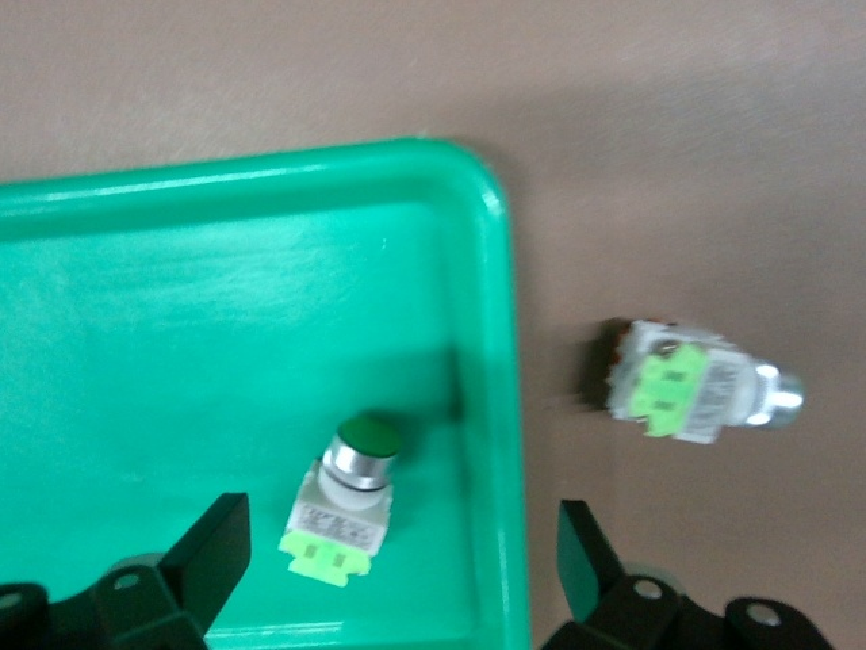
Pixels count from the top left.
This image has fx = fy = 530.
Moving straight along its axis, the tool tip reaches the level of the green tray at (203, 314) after 4.8 centimetres.
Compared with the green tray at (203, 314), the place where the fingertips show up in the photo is lower.
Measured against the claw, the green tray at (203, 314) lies left.
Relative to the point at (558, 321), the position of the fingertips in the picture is lower.
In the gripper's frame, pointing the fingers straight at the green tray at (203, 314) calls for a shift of 8.2 centimetres to the left and 6.5 centimetres up.
